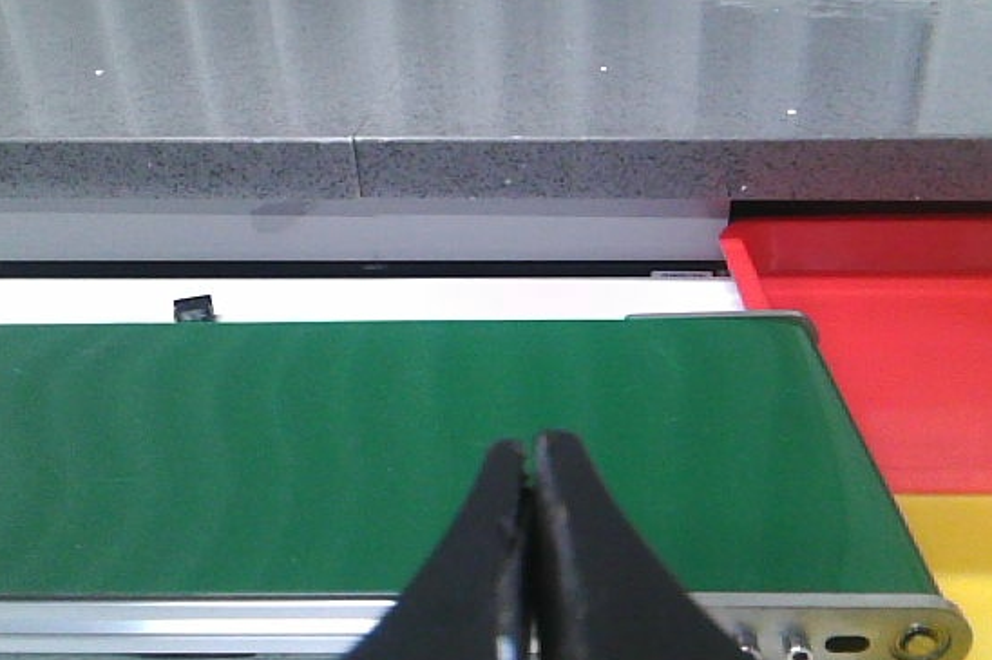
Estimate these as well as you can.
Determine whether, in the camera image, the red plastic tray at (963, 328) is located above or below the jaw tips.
above
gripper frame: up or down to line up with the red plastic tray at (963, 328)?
down
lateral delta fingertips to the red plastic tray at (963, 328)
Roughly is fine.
23 centimetres to the right
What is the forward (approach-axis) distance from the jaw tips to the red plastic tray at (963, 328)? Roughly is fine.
around 35 centimetres
